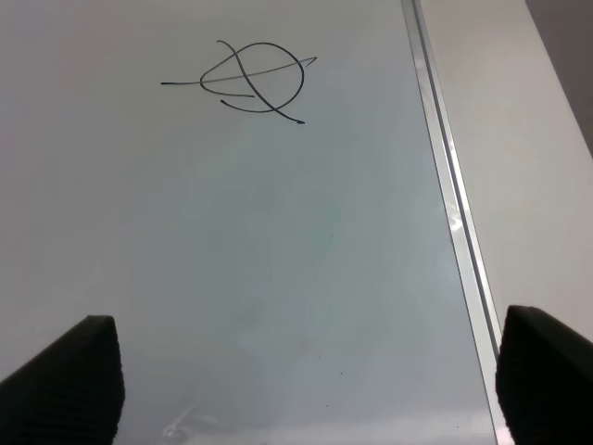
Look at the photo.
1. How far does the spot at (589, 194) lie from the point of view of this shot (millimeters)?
428 mm
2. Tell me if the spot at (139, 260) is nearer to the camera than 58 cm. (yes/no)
yes
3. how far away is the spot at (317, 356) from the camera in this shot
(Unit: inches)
14.5 in
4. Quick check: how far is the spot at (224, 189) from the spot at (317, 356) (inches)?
6.4 in
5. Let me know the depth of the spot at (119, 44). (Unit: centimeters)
56.9 cm
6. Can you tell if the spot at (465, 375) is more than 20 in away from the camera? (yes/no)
no
